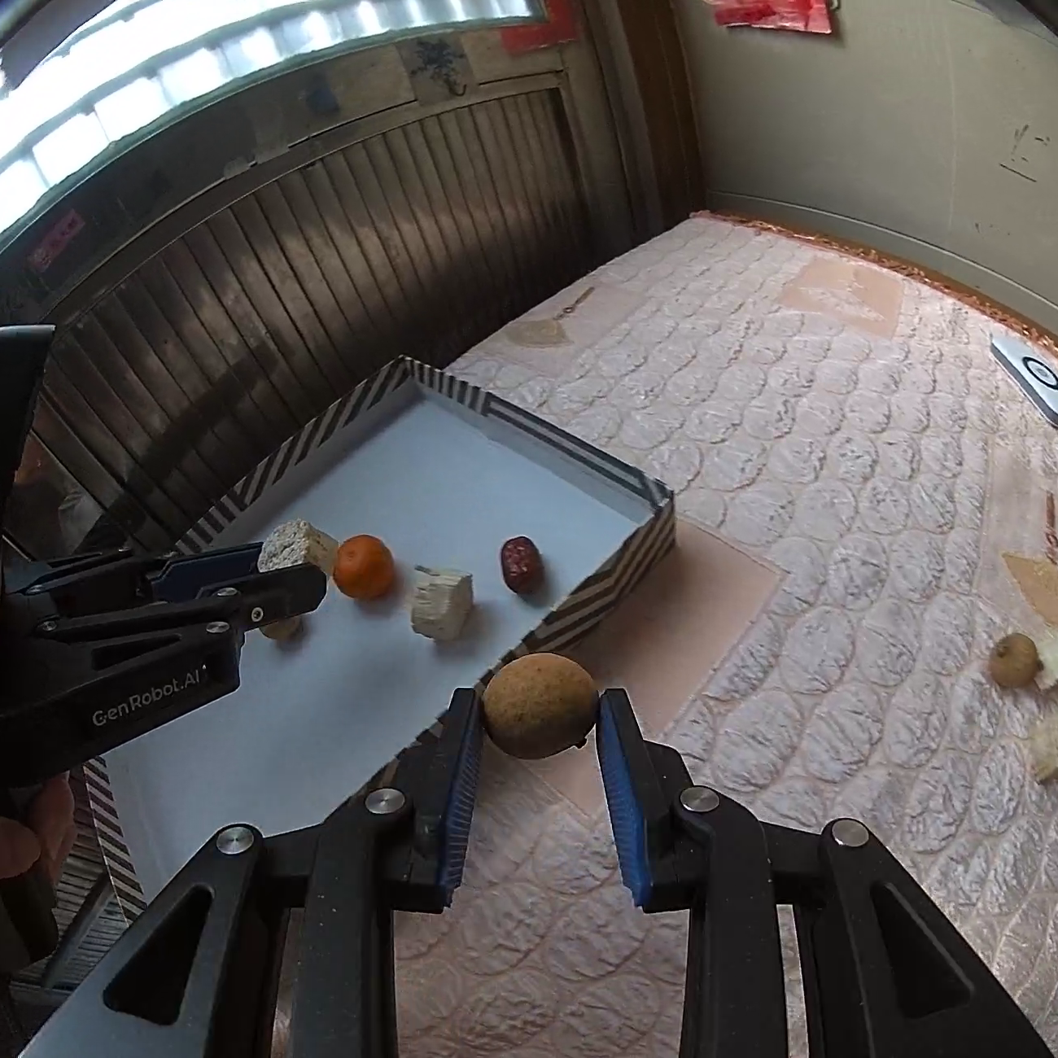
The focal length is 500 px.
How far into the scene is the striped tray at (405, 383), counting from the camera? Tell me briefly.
Around 32.7 centimetres.
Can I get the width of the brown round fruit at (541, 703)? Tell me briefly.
Best guess: 2.6 centimetres.
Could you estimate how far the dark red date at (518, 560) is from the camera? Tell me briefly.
It's about 22.0 centimetres away.
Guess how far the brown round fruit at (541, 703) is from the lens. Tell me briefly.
Close to 11.1 centimetres.
